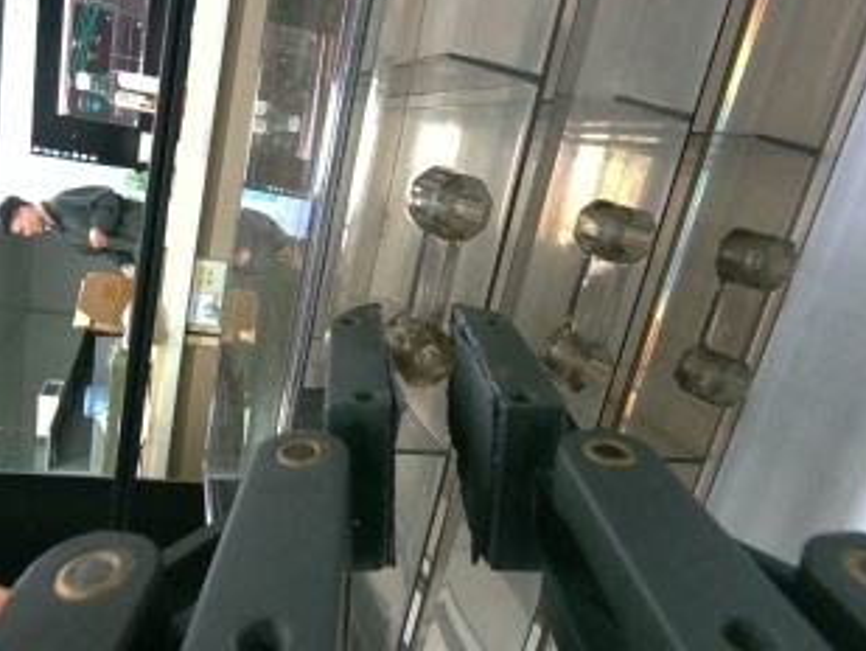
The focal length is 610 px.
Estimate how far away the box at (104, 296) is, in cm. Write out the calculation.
True span ~ 14.8 cm
Edges: (98, 329), (109, 274)
Span in the image = sqrt((109 - 98)**2 + (329 - 274)**2) = 56 px
Depth = focal length * true span / span in the image = 610 * 14.8 / 56 = 161.2 cm
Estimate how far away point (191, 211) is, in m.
1.38
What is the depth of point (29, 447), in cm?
346.5
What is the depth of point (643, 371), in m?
0.11
